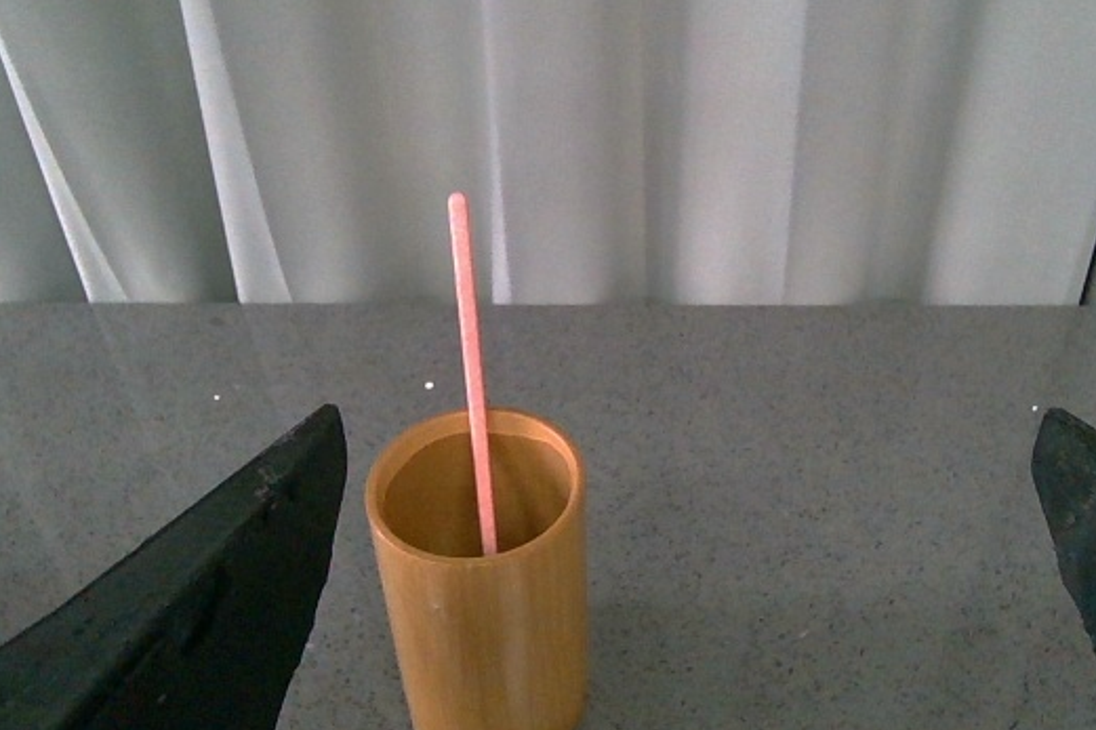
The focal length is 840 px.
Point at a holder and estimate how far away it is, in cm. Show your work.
Pixel: (480, 590)
Edge pixels: (380, 574), (582, 571)
Apparent size = √((582 − 380)² + (574 − 571)²) = 202 px
True size ≈ 7.2 cm
Distance = focal length × true size ÷ apparent size = 840 × 7.2 ÷ 202 = 29.9 cm
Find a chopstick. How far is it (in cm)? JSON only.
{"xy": [472, 360], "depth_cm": 32.5}
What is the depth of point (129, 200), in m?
0.608
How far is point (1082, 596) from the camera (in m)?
0.091
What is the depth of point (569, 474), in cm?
31.5
